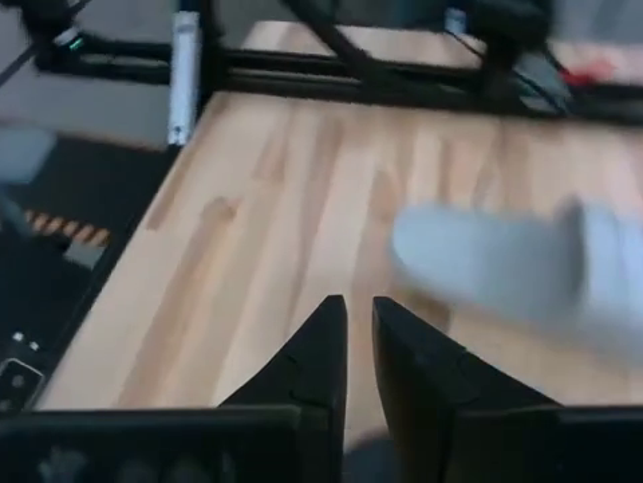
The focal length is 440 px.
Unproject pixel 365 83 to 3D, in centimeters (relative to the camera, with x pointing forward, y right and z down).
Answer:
(56.8, 5.8, -20.6)

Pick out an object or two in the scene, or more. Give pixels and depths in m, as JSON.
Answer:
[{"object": "blurred grey slide", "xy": [571, 287], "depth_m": 0.299}]

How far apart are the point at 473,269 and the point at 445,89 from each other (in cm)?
31.4

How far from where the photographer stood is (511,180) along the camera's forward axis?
479mm

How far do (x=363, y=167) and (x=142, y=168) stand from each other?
0.856ft

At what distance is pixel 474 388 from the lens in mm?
63

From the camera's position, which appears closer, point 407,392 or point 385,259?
point 407,392

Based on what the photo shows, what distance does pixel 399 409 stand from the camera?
0.283 ft

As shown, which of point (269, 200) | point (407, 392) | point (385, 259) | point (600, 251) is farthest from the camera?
point (269, 200)

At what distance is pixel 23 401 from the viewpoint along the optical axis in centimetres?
33.1

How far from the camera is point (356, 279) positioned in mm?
414

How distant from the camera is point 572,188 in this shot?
46.7cm

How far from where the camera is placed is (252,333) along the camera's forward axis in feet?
1.264

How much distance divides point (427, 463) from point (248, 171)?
0.462m

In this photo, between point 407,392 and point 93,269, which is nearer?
point 407,392

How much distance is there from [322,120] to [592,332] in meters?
0.390

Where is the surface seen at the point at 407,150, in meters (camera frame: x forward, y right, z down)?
(0.514, 0.103, -0.107)

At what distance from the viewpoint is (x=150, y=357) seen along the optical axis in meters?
0.376
